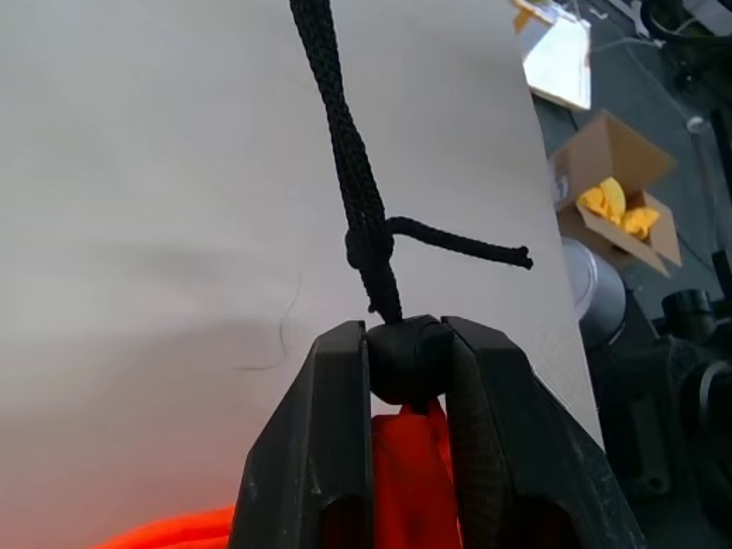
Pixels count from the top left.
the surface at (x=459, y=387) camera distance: 8.7 centimeters
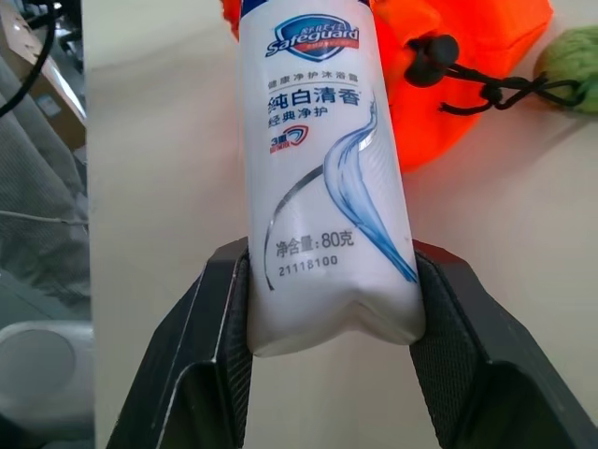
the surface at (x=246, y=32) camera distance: 10.4 centimeters
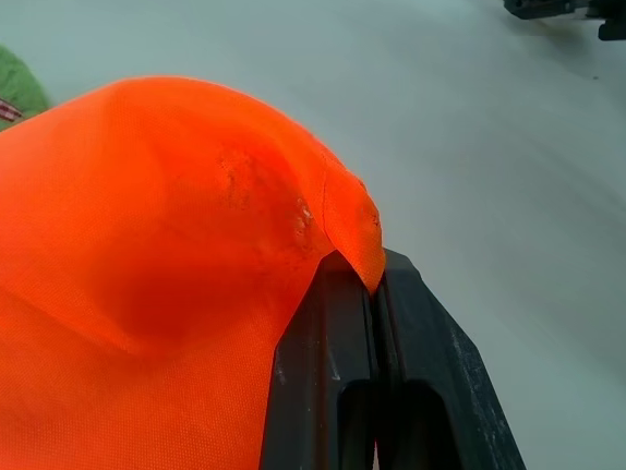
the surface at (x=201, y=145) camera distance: 9.7 centimeters
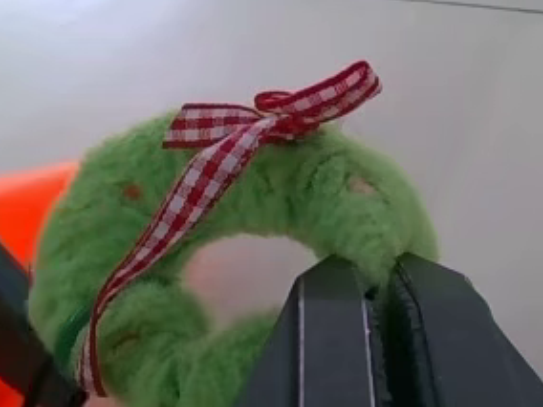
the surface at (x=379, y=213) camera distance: 10.1 centimeters
